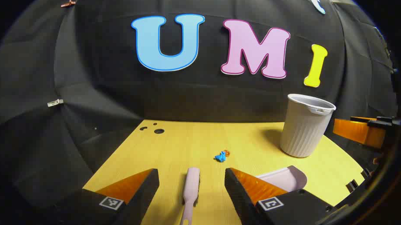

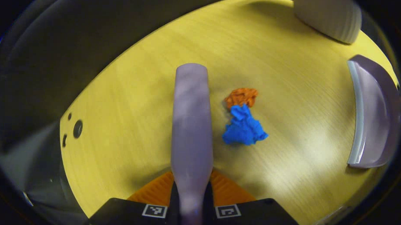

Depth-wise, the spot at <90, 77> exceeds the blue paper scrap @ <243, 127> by one hundred forty-two millimetres.
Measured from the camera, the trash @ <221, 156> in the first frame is four hundred ninety-six millimetres away.
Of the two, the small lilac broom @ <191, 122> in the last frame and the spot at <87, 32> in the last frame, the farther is the spot at <87, 32> in the last frame.
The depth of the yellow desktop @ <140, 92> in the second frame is two hundred twenty-one millimetres.
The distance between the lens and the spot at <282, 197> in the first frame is seventy-eight millimetres.
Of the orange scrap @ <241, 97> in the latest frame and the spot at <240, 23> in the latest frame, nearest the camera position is the orange scrap @ <241, 97> in the latest frame.
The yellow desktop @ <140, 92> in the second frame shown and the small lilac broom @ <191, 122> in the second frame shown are one hundred forty-nine millimetres apart.
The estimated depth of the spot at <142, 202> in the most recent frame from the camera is seventy-five millimetres.
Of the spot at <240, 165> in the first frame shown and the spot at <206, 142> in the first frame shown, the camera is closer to the spot at <240, 165> in the first frame shown.
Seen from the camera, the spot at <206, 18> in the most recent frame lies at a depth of two hundred sixty-nine millimetres.
